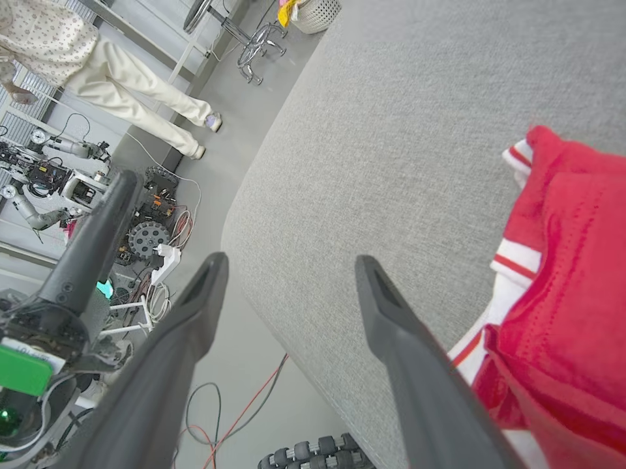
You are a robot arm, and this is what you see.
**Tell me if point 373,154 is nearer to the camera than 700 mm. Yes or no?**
Yes

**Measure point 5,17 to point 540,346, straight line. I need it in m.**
1.923 m

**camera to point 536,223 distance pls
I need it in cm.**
14.7 cm

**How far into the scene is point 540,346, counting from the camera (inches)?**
4.9 in

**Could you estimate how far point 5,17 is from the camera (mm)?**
1125 mm

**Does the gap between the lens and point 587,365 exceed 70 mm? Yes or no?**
Yes

